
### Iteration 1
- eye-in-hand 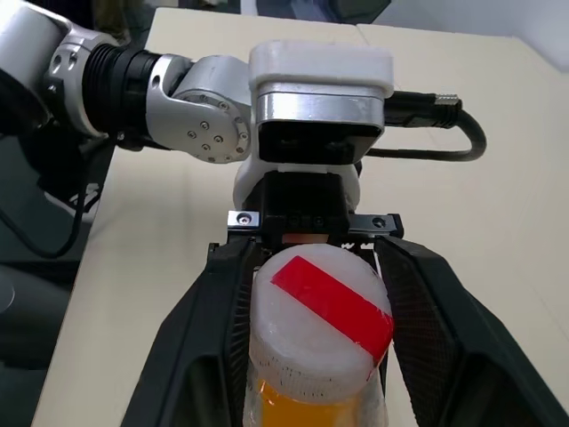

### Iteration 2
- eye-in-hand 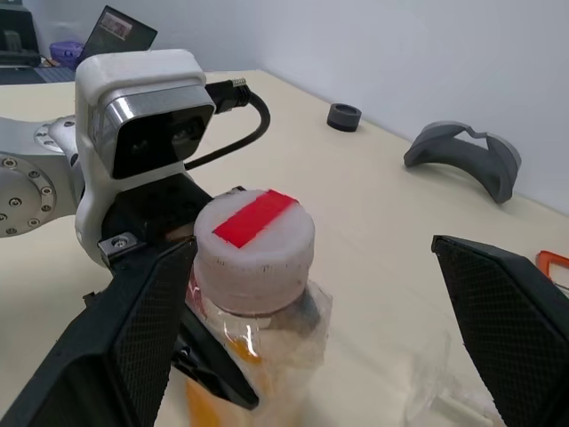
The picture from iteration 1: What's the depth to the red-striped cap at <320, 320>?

About 8.5 cm.

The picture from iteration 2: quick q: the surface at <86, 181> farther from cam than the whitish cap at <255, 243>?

Yep.

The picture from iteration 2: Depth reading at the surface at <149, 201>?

About 16.2 cm.

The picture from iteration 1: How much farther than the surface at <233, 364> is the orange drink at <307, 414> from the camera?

About 3.0 cm.

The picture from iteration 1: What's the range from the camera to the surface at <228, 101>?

About 20.6 cm.

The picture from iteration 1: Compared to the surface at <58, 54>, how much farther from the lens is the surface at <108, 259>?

About 6.7 cm.

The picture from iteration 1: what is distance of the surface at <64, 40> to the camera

About 21.7 cm.

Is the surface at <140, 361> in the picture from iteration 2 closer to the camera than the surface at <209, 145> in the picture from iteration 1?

Yep.

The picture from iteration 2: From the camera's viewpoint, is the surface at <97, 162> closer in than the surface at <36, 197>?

Yep.

